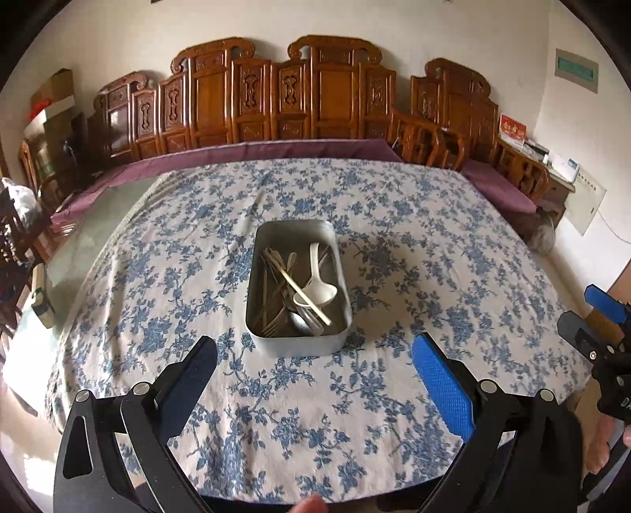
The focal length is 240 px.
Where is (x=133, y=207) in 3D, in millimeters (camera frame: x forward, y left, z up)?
(532, 517, 174)

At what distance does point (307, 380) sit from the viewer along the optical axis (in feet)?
0.883

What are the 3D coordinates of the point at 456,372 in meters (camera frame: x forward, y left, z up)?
(0.077, -0.055, -0.041)

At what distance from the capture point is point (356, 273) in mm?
390

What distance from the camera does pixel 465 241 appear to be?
463mm

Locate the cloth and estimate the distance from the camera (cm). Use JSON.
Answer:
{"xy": [394, 245], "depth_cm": 44.1}

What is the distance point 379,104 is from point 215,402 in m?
1.484

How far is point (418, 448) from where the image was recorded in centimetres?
20.5

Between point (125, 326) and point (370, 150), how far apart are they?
1.212 m

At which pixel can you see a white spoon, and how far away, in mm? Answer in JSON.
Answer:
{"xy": [318, 287], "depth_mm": 328}

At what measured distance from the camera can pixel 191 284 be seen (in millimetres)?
361

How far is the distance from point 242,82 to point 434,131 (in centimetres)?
103.1

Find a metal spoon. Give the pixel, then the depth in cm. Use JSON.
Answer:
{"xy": [300, 321], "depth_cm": 28.6}

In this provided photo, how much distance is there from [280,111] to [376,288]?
3.961ft

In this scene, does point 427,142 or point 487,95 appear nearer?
point 427,142

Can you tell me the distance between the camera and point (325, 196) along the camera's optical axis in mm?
551

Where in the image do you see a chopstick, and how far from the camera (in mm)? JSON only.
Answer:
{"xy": [296, 287], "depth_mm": 305}

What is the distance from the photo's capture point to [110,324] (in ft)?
0.953

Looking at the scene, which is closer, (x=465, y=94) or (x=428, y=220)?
(x=428, y=220)

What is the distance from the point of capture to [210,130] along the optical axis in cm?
114.6

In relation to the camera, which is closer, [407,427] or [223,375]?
[407,427]
